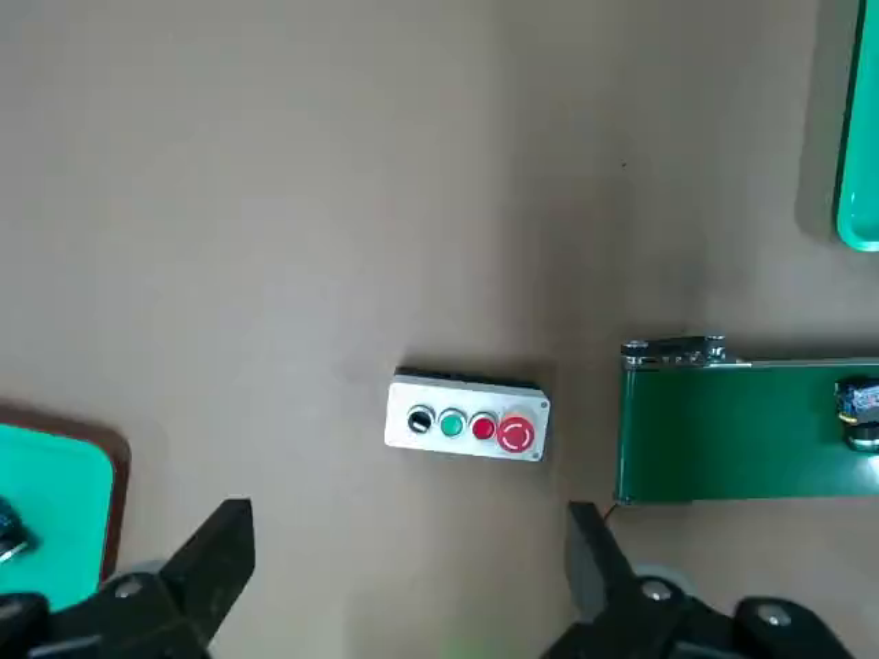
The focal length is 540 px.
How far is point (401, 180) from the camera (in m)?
0.581
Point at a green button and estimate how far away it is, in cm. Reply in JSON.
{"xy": [453, 424], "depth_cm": 55.3}
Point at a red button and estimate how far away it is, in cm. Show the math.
Position in the image: (517, 431)
Opposite edges: (497, 434), (534, 434)
Size in the image = 534 − 497 = 37 px
True size ≈ 3.8 cm
Distance from the camera = focal length × true size ÷ size in the image = 540 × 3.8 ÷ 37 = 55.5 cm
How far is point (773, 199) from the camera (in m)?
0.591
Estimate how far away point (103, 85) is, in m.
0.559
